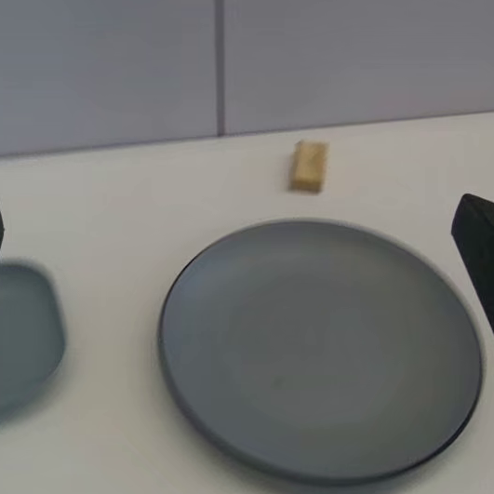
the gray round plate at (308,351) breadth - 8.6 inches
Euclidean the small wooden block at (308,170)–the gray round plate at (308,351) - 7.7 inches
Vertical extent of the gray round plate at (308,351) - 0.8 inches
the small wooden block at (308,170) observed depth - 22.1 inches
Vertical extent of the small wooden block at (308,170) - 0.7 inches
